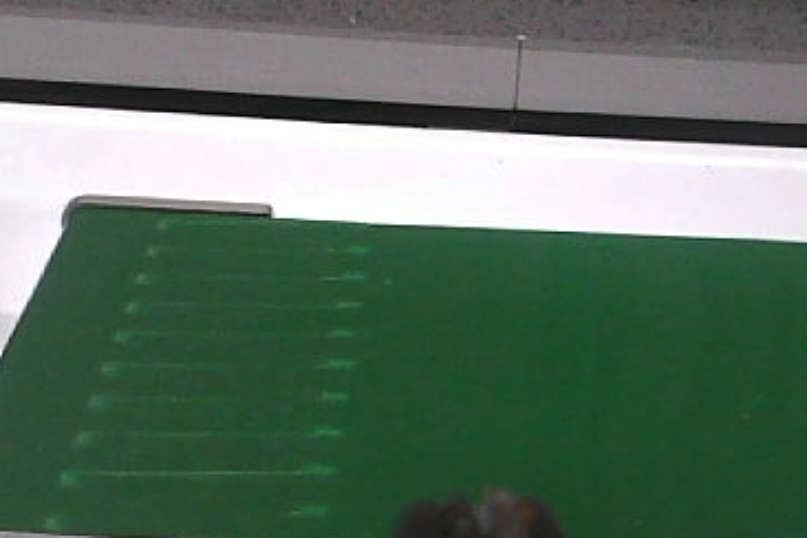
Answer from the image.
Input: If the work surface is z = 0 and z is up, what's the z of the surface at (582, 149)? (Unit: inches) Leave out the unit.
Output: 0.0
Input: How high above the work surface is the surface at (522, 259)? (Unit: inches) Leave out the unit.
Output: 2.7
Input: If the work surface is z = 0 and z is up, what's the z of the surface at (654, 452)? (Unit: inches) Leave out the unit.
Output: 2.7
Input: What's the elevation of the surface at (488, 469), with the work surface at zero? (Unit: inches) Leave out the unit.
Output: 2.7
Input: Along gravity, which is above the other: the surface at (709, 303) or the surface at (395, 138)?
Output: surface at (709, 303)
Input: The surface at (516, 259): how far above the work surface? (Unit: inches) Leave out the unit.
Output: 2.7
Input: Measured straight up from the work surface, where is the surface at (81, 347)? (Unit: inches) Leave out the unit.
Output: 2.7
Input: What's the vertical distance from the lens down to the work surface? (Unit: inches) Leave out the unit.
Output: 12.7
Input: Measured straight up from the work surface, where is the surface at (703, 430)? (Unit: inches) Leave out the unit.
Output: 2.7
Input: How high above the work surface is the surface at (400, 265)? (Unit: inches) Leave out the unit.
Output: 2.7
